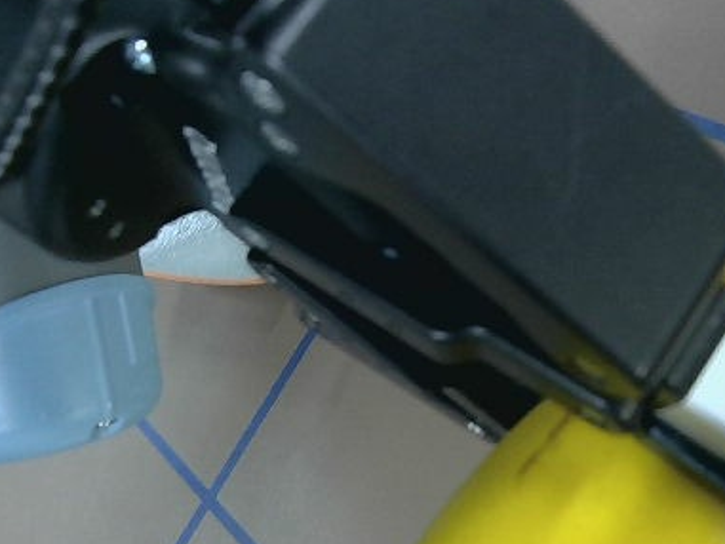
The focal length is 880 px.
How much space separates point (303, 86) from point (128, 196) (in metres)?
0.076

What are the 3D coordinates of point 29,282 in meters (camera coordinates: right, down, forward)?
(-0.108, 0.004, 0.289)

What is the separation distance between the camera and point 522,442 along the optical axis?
13.9 centimetres

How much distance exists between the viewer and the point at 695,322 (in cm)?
10.1

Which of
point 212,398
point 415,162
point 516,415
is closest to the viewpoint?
point 415,162

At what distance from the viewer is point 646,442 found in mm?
119

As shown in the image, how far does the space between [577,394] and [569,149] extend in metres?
0.036

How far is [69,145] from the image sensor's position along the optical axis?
0.447ft

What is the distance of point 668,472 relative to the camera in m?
0.127

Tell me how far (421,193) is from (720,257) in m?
0.036

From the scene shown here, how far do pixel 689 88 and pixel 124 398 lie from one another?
40.6 cm

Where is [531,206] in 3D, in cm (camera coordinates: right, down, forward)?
(1.8, -0.7, 9.4)

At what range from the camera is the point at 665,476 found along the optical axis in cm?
12.7

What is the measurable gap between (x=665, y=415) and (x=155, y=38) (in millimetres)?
86

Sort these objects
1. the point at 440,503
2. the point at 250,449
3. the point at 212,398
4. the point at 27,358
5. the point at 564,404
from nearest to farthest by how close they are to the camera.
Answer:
the point at 564,404, the point at 27,358, the point at 440,503, the point at 250,449, the point at 212,398

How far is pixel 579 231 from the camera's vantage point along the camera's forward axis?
9.5 cm

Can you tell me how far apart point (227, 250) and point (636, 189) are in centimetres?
59.3

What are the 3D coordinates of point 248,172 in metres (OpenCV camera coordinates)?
(-0.017, -0.015, 0.135)

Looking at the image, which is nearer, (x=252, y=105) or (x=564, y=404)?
(x=252, y=105)

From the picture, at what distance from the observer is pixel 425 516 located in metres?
0.554

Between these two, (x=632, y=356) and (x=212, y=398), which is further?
(x=212, y=398)

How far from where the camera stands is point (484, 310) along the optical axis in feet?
0.381

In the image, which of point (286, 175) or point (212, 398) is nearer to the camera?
point (286, 175)
